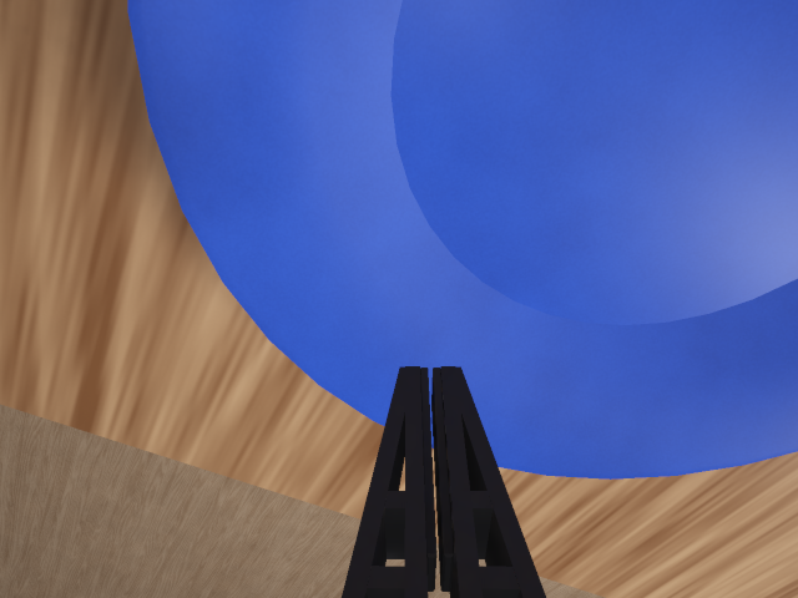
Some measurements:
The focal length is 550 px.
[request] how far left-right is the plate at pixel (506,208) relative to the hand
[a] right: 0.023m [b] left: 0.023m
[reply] a
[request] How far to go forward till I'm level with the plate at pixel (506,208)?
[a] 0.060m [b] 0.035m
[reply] a
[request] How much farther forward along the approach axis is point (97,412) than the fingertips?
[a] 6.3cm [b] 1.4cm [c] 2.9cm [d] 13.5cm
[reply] a
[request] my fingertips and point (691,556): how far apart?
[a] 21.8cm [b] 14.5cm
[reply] a
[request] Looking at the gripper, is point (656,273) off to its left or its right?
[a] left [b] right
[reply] b
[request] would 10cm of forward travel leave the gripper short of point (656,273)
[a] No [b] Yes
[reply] a
